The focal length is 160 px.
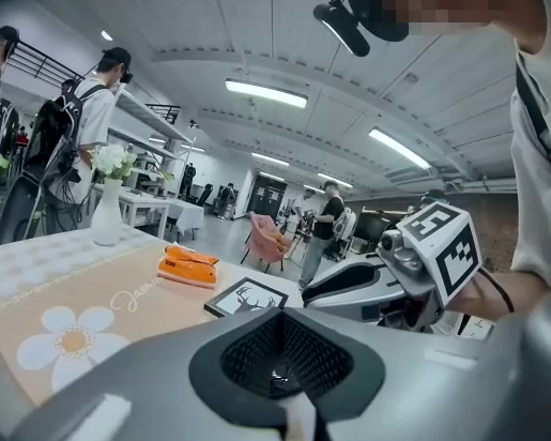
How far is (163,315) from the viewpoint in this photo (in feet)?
0.825

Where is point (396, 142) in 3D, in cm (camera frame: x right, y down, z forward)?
(178.5, -118.6, 195.2)

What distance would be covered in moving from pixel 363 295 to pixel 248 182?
4985 millimetres

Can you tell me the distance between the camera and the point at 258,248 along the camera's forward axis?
100.51 inches

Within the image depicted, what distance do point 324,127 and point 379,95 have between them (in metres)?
1.453

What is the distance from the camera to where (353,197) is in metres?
4.881

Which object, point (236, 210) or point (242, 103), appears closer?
point (242, 103)

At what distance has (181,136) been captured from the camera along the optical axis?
106.86 inches

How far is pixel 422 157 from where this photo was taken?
78.03 inches

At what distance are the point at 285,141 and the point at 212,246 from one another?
3139 mm

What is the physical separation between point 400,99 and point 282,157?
3453 millimetres

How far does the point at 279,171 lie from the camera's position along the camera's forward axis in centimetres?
480.0

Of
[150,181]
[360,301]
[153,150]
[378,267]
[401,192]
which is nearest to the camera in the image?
[360,301]

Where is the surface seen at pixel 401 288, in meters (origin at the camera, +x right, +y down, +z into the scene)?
(0.117, 0.062, 0.119)

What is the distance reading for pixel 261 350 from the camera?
0.075 metres

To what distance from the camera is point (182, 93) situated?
2.683m
